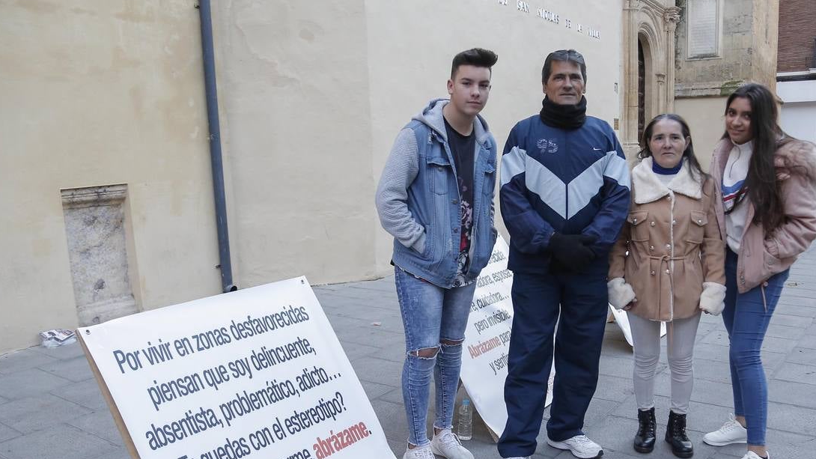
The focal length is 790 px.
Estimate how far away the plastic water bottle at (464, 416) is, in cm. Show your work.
Edges: (464, 397), (463, 441)
Real size ≈ 25.6 cm
Size in the image = sqrt((464 - 463)^2 + (441 - 397)^2) = 44 px
Distance from the camera = focal length * real size / size in the image = 790 * 25.6 / 44 = 459.6 cm
